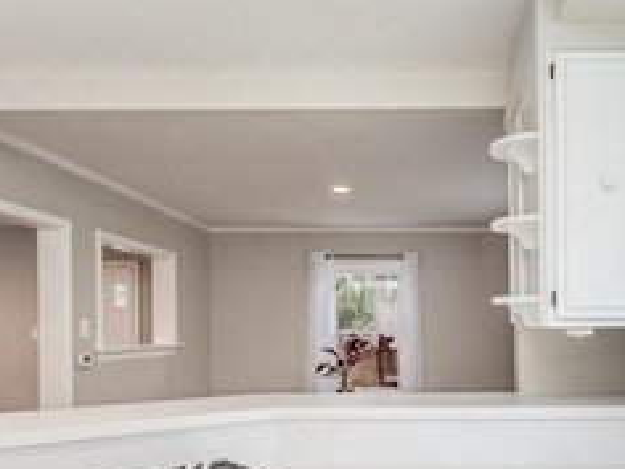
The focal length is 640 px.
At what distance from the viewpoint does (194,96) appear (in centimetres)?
290

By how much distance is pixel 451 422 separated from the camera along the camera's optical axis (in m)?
2.00

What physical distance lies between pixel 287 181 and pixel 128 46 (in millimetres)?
2122

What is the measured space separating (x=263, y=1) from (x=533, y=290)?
1.26 m

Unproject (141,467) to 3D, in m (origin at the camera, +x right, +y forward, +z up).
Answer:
(-0.46, 1.80, -0.66)

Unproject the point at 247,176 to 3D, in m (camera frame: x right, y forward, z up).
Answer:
(-0.38, 4.61, 0.34)

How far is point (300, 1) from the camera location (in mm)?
2251

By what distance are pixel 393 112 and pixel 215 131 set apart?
3.60 ft

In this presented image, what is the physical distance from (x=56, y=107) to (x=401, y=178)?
7.42 ft

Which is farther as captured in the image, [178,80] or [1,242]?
[1,242]

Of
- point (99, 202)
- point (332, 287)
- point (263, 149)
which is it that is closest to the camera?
point (263, 149)

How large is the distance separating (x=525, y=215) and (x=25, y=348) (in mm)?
5067

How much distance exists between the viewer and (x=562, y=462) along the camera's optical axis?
1.88 metres

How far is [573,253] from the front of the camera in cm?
173

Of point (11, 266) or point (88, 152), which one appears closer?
point (88, 152)

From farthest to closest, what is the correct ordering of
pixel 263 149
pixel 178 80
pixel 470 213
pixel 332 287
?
pixel 332 287, pixel 470 213, pixel 263 149, pixel 178 80

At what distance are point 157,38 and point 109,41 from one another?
18 cm

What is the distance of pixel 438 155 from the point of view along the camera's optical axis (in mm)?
3928

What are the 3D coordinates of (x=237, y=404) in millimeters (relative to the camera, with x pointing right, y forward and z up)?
(-238, 2181, -586)

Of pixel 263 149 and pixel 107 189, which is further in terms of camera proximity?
pixel 107 189

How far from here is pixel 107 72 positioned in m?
2.96

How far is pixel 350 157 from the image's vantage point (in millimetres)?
4030

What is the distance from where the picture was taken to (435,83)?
108 inches
